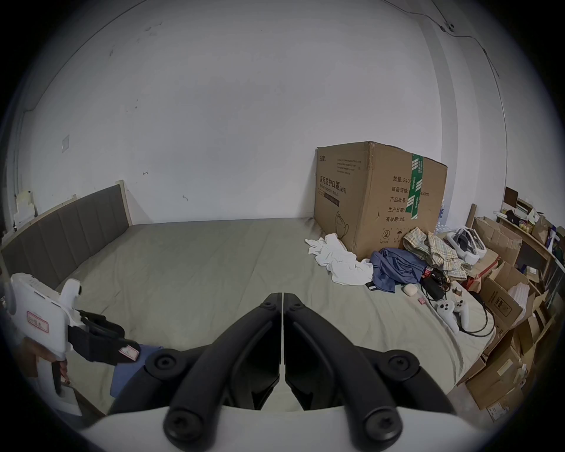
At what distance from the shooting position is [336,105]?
92.8 centimetres

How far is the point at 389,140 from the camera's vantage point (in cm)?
105.1

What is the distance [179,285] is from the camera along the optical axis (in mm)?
506

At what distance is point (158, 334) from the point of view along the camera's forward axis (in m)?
0.313

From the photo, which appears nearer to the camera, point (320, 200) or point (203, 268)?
point (203, 268)

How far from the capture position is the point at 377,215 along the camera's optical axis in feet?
1.923

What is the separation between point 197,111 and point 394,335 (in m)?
1.468

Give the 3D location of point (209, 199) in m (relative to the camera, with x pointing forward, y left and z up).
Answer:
(1.097, 0.511, 0.190)

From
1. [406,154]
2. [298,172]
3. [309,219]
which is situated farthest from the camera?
[309,219]

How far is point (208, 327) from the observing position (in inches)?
14.61

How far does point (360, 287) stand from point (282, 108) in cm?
109.1

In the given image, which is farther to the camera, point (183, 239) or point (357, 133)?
point (357, 133)

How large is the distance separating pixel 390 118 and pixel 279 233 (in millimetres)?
1258

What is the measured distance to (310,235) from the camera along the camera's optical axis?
3.040ft

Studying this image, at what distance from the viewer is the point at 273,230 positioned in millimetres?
979

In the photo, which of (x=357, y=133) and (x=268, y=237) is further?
(x=357, y=133)

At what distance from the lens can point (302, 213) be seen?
1.221m

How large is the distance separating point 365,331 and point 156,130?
1563 millimetres

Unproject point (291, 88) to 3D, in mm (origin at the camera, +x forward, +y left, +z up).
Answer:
(861, -59, 912)

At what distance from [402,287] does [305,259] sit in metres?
0.422

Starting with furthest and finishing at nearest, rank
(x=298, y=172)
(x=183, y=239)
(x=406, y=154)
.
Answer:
1. (x=298, y=172)
2. (x=183, y=239)
3. (x=406, y=154)

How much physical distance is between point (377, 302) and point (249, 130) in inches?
44.50

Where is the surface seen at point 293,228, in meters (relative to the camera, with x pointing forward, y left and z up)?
(1.015, -0.067, -0.013)
